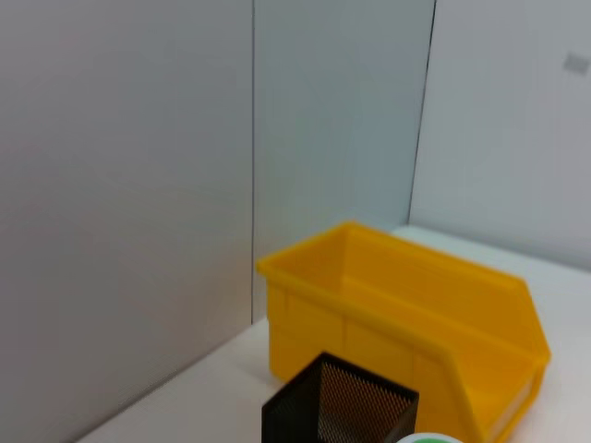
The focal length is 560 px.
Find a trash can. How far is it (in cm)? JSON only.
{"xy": [406, 305], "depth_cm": 55.5}
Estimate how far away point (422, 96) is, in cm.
86.0
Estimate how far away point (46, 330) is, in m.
0.407
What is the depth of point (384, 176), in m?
0.819
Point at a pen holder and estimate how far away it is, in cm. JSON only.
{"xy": [337, 410], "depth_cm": 39.8}
